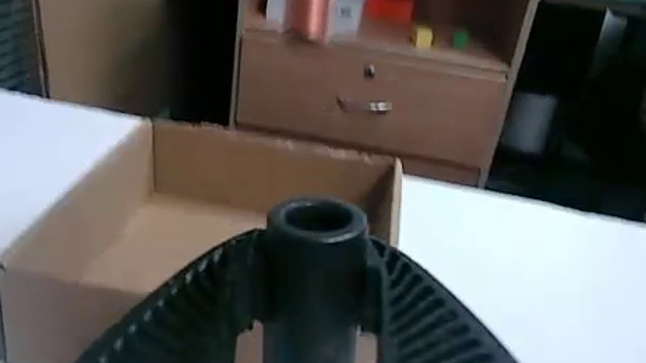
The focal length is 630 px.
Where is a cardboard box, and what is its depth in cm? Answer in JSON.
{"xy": [59, 299], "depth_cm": 23.1}
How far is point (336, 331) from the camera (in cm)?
12.5
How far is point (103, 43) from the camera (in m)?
1.121
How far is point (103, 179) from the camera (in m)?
0.306
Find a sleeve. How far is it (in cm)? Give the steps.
Pixel: (318, 299)
Opposite edges: (263, 299), (364, 304)
Size in the image = sqrt((364 - 263)**2 + (304 - 299)**2) = 101 px
Actual size ~ 2.0 cm
Distance from the camera = focal length * actual size / size in the image = 630 * 2.0 / 101 = 12.5 cm
